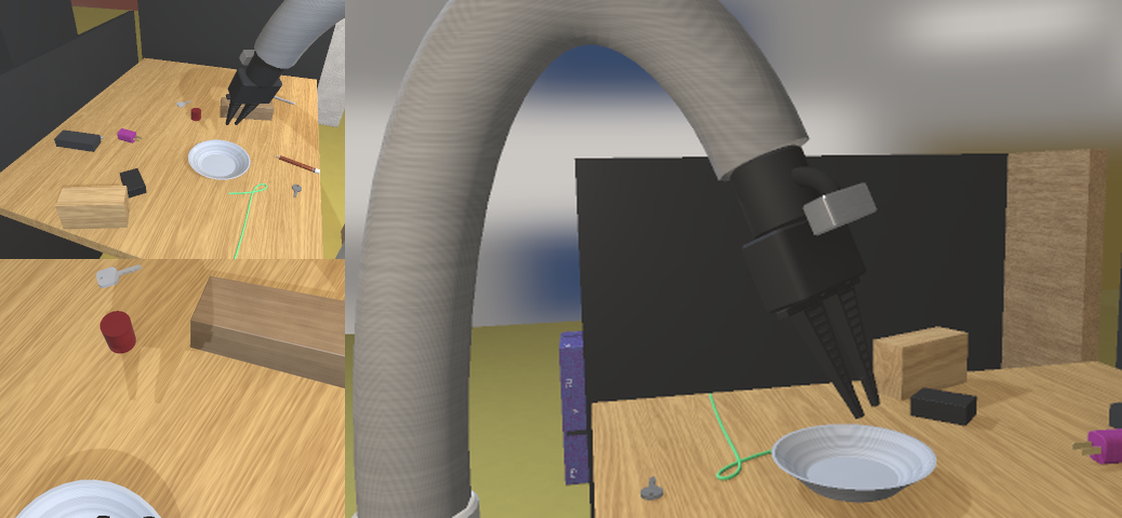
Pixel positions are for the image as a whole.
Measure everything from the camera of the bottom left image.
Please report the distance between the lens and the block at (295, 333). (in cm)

22 cm

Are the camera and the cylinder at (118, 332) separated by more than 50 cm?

nope

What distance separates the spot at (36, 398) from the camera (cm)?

26 cm

